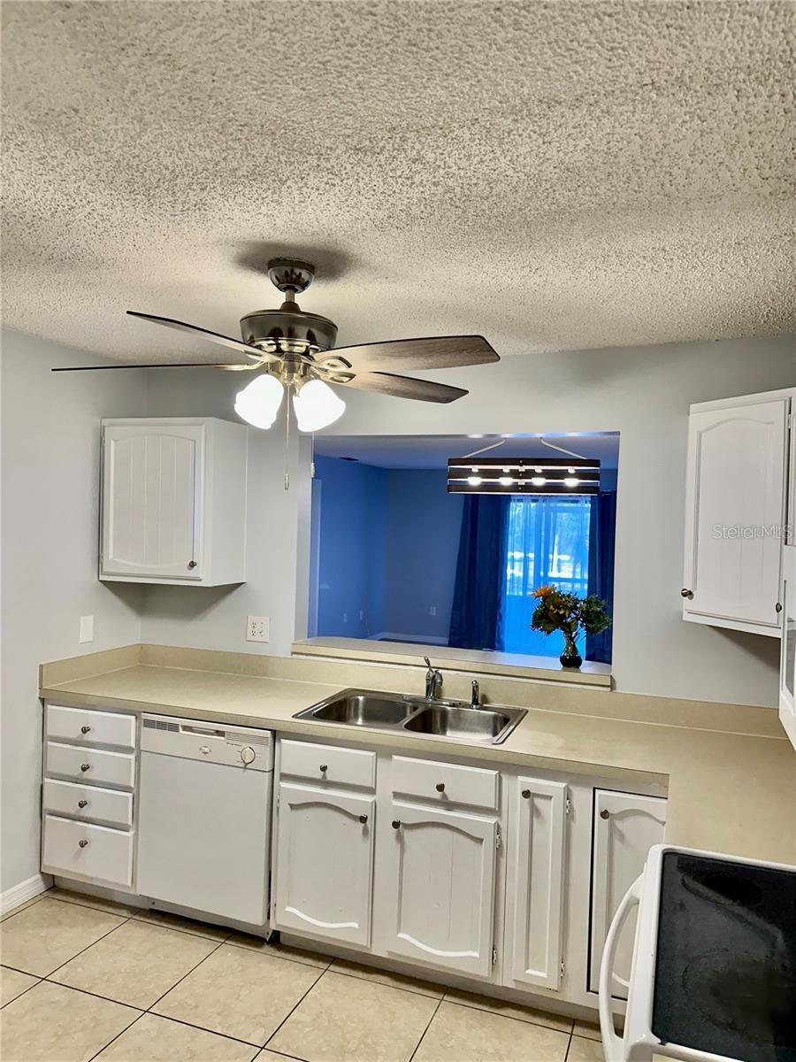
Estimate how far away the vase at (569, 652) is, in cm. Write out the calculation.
Edges: (571, 629), (571, 670)
Actual size ≈ 16.9 cm
Size in the image = 670 - 629 = 41 px
Focal length ≈ 740 px
Depth = focal length · actual size / size in the image = 740 · 16.9 / 41 = 305.0 cm
